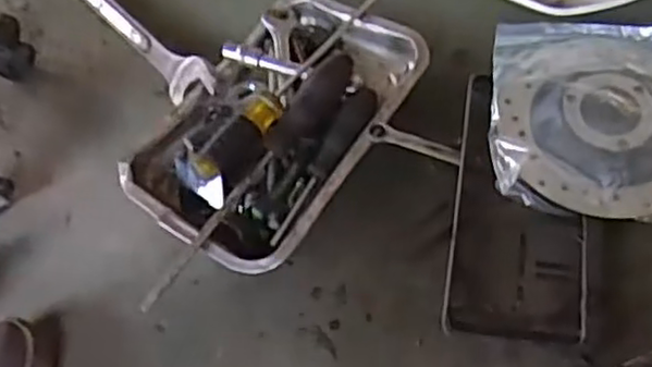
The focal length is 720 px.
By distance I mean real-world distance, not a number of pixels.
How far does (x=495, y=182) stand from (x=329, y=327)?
199 mm

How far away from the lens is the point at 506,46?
2.364 feet

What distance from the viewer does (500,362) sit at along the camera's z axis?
1.923 ft

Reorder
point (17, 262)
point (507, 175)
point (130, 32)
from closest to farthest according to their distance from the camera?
point (507, 175) → point (17, 262) → point (130, 32)

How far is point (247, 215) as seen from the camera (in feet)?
2.299

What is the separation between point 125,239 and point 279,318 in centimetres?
18.3

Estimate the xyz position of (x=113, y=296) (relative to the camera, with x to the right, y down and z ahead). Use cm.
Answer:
(-19.2, 10.8, 71.9)

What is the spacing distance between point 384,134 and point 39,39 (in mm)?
453

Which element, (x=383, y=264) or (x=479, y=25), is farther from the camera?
(x=479, y=25)

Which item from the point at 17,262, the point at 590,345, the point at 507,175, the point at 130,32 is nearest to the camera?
the point at 590,345

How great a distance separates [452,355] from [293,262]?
7.03 inches

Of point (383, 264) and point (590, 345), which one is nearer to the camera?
point (590, 345)

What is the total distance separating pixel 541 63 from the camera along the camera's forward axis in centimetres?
70.1

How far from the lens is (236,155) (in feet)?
2.293

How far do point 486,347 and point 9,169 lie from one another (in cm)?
53.5

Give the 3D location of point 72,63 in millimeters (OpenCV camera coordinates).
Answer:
(-274, -130, 891)

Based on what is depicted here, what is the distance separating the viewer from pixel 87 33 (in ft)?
2.984

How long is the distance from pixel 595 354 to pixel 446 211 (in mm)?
188

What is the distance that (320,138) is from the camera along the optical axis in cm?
72.7

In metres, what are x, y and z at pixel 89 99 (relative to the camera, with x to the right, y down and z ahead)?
(-0.248, -0.088, 0.861)

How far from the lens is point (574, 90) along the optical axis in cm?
67.5

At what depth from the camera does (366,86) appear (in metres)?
0.751

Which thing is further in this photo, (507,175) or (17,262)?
(17,262)
